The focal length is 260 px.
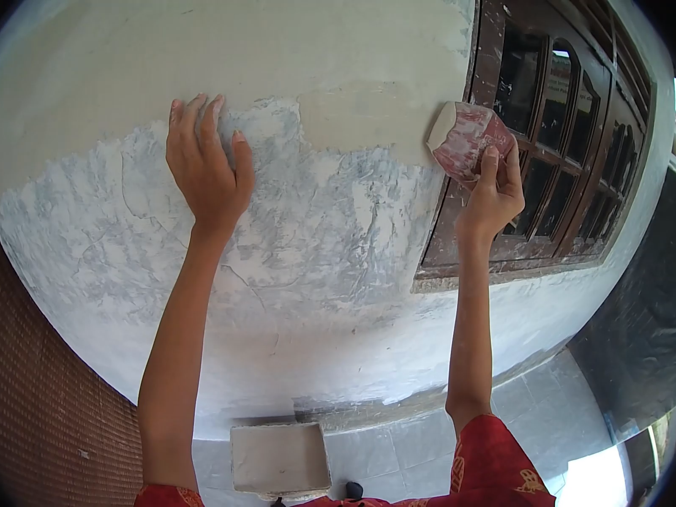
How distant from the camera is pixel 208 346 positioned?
48.9 centimetres

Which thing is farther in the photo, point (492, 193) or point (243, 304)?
point (243, 304)

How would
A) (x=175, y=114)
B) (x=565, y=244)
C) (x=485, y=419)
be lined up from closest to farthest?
(x=175, y=114)
(x=485, y=419)
(x=565, y=244)

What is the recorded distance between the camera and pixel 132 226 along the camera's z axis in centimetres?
27.9

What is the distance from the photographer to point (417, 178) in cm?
33.1

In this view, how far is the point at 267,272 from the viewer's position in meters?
0.381

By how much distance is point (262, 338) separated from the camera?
48.7 cm

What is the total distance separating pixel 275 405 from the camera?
77.6 centimetres

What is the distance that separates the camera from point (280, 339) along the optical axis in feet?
1.632

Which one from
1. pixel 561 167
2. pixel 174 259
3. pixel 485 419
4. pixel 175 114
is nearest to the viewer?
pixel 175 114

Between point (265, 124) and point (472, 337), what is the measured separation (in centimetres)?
35.2

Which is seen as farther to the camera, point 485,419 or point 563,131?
point 563,131

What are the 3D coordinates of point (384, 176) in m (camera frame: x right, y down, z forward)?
(0.060, -0.099, 0.320)

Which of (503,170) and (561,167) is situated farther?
(561,167)

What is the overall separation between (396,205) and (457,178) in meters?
0.094

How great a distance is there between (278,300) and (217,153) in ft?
0.891

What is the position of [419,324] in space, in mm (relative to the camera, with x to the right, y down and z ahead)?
(187, 160, 558)

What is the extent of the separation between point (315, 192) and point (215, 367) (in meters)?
0.512

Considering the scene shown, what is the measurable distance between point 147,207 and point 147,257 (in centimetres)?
9.1

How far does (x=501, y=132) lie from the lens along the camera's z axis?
0.240 m

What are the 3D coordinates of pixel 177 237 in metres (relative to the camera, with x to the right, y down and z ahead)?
(-0.222, -0.023, 0.310)

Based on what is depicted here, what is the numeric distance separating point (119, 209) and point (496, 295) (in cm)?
78.5

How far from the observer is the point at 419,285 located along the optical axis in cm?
49.7
